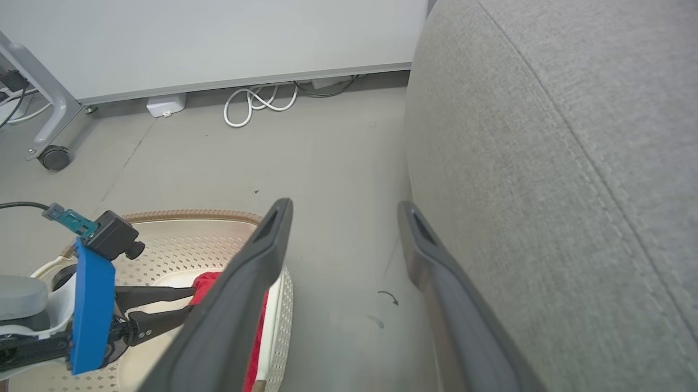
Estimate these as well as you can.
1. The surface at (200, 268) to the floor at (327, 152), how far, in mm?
That's roughly 329 mm.
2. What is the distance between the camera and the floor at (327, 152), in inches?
Somewhere near 23.1 in.
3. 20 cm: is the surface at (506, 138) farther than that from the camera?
no
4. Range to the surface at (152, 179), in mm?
The surface at (152, 179) sits about 582 mm away.
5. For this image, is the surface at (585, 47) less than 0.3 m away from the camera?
yes
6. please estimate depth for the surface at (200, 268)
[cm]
I'd say 42.3 cm.
